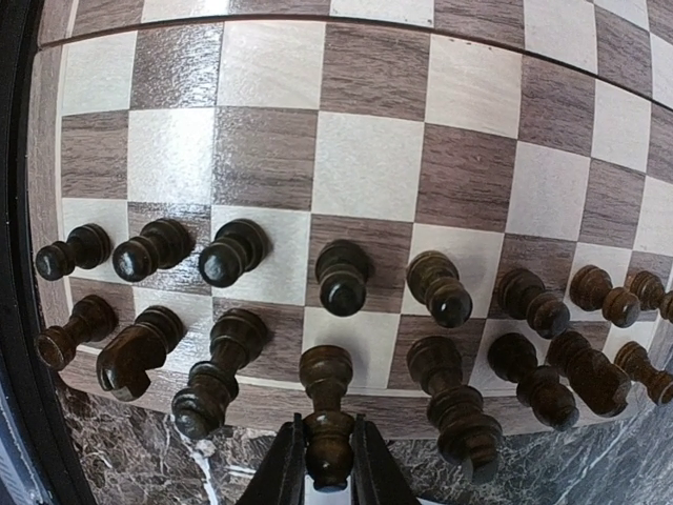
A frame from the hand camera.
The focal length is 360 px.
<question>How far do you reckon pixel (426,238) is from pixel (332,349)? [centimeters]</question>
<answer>4.4 centimeters.</answer>
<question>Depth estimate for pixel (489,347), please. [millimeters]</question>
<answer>115 millimeters.</answer>
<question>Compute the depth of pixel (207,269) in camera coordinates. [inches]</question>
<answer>3.3 inches.</answer>
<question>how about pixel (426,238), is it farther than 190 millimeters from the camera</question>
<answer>No.</answer>
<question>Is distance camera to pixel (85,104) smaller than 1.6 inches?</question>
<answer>No.</answer>
